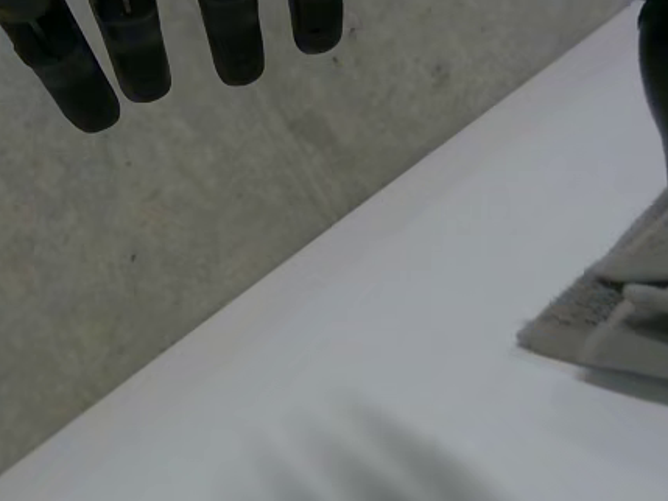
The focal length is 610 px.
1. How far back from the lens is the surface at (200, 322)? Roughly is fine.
66 centimeters.
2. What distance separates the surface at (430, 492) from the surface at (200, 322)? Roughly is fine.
46 centimeters.
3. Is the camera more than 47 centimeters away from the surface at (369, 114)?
Yes.
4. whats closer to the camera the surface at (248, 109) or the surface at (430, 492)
The surface at (430, 492).
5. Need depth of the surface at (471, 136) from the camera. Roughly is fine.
71 centimeters.
